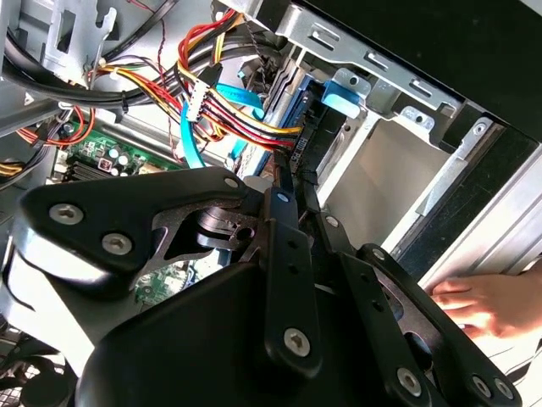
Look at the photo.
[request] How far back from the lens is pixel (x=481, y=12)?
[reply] 11.9 centimetres.
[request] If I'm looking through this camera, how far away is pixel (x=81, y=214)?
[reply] 7.3 centimetres.
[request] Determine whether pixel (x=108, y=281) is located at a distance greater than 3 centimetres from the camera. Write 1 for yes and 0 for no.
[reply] 1
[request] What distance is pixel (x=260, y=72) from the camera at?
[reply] 26.2 centimetres.
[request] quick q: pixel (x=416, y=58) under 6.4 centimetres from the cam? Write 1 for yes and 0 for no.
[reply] 0
